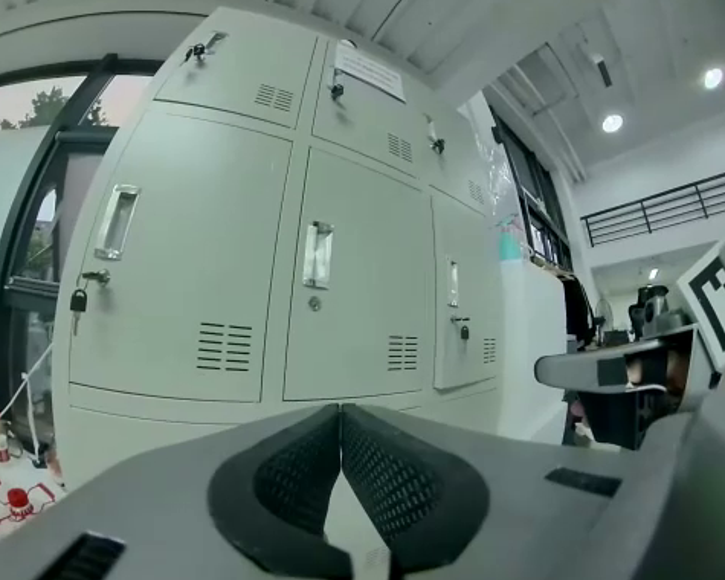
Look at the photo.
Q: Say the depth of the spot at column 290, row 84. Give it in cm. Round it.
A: 37 cm
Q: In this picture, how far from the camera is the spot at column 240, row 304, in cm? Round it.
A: 29 cm
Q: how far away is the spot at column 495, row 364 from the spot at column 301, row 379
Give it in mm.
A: 531 mm
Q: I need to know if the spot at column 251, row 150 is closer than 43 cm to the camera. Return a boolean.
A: true
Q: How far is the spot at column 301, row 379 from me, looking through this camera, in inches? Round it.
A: 12 in
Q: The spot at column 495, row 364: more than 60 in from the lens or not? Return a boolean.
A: false
